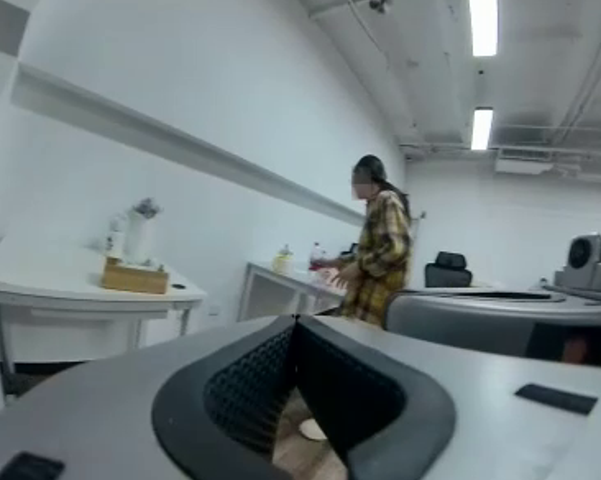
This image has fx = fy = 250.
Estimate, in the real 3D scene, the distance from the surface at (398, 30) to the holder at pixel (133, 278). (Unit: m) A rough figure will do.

3.10

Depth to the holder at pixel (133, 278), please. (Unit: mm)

755

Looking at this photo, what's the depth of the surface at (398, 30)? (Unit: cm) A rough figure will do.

197

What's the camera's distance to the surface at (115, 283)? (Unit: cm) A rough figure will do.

72

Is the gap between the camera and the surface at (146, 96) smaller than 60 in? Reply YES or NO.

YES.

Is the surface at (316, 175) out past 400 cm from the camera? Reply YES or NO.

NO.

